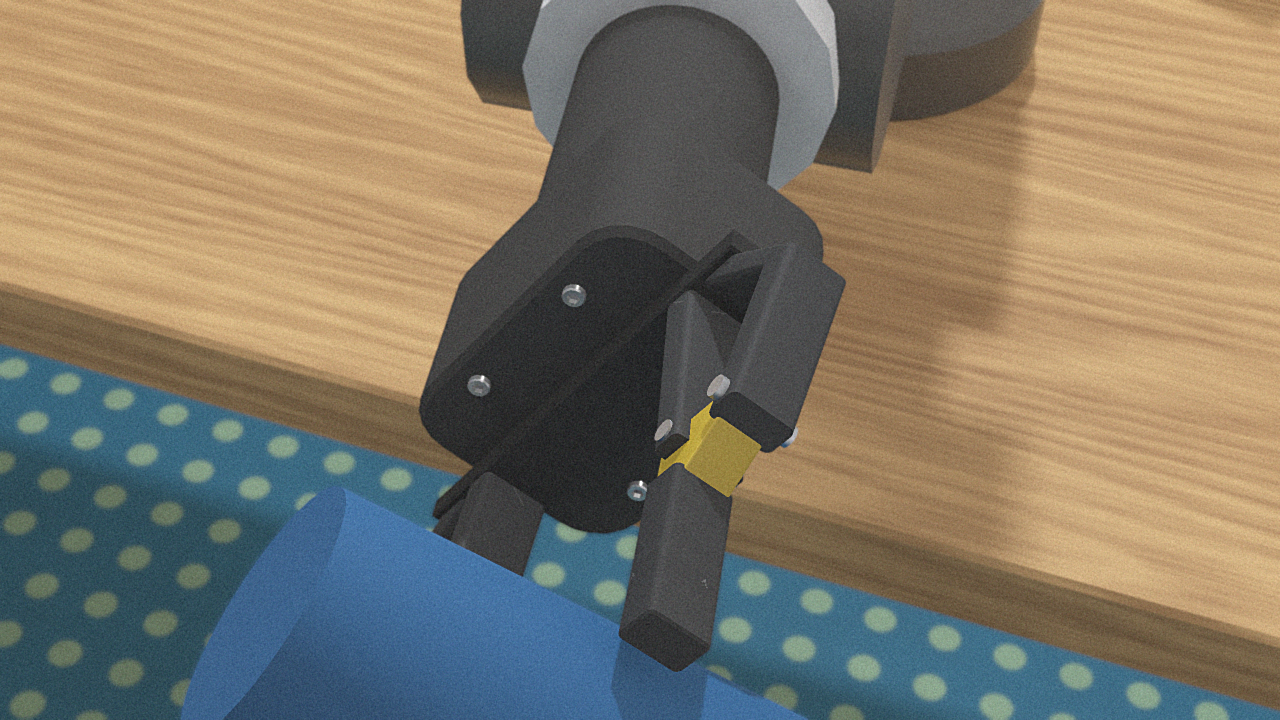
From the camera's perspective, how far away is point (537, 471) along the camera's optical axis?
0.431 metres

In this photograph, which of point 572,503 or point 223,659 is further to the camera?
point 572,503

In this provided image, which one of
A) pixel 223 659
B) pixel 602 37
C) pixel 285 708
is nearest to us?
pixel 285 708

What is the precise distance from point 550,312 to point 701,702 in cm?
10.1

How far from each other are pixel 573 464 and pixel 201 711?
0.400ft

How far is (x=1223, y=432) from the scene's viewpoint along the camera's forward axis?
61.0 centimetres

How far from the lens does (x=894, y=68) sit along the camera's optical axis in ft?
1.858

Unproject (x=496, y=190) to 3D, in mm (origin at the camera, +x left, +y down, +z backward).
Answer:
(49, -58, -682)

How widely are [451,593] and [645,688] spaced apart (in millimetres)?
37

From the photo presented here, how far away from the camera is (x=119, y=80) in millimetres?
720

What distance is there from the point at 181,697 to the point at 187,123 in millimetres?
1061

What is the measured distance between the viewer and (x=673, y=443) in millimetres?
358

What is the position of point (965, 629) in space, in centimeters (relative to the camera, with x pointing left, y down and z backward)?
(-28.7, 23.8, -176.8)

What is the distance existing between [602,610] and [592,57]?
1.309 meters

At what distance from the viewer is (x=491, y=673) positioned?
321 millimetres

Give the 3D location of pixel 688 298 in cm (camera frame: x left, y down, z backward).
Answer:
(-0.9, -1.2, -39.1)

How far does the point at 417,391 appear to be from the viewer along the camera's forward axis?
60.7cm

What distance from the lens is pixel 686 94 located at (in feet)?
1.521

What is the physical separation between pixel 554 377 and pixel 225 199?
0.284m

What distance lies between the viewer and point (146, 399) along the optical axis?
193.5 centimetres

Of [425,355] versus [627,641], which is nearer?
[627,641]

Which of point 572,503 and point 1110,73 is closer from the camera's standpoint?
point 572,503

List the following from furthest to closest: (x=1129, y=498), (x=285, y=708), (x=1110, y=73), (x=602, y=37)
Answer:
(x=1110, y=73), (x=1129, y=498), (x=602, y=37), (x=285, y=708)
